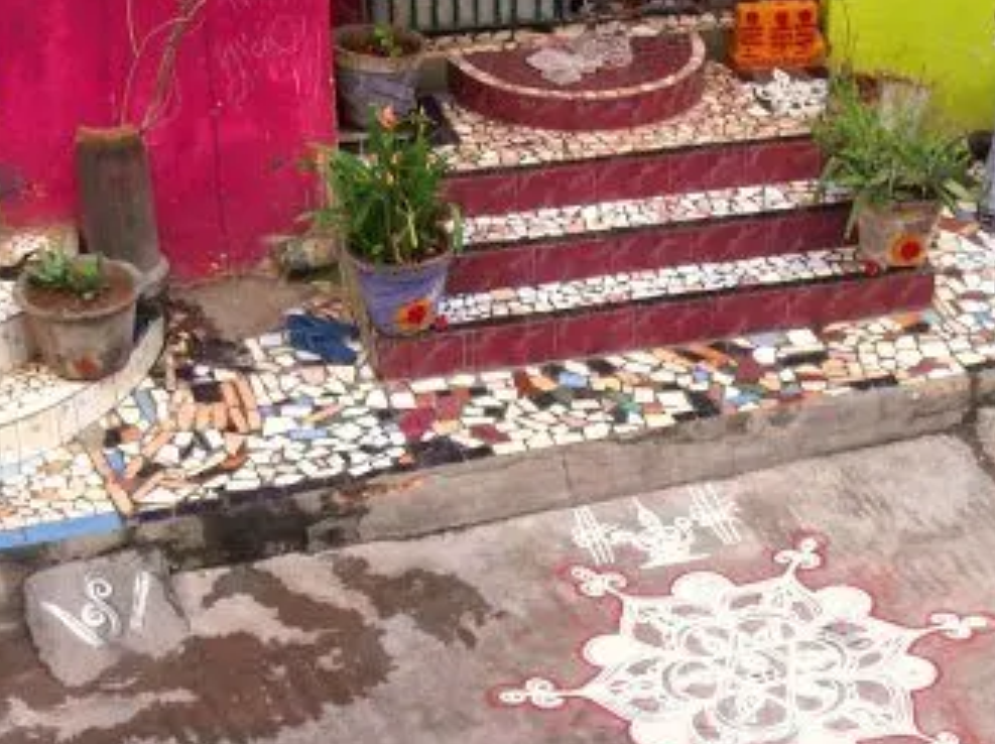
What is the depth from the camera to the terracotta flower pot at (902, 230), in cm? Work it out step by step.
Edge pixels: (855, 234), (934, 234)
Physical size across the line of sight: about 30.5 cm
Size in pixels = 934 - 855 = 79 px
Focal length: about 2080 px
Depth = focal length * physical size / size in pixels = 2080 * 30.5 / 79 = 803.0 cm
